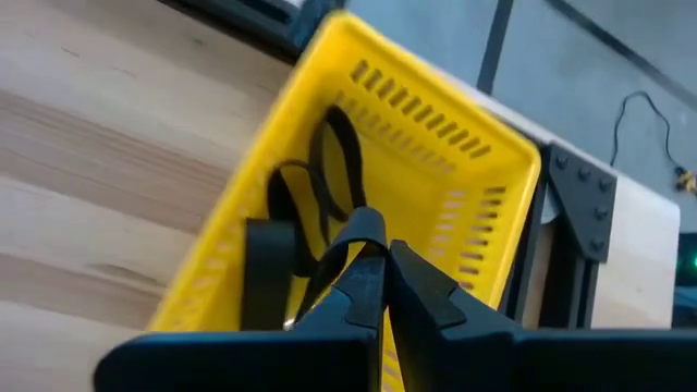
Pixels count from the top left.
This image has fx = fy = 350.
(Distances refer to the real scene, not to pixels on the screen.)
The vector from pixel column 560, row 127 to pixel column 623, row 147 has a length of 41.1 centimetres.
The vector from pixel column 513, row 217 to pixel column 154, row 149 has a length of 16.3 centimetres.
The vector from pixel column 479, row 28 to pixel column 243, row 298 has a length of 155.4 centimetres.
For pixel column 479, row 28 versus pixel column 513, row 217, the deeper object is pixel column 479, row 28.
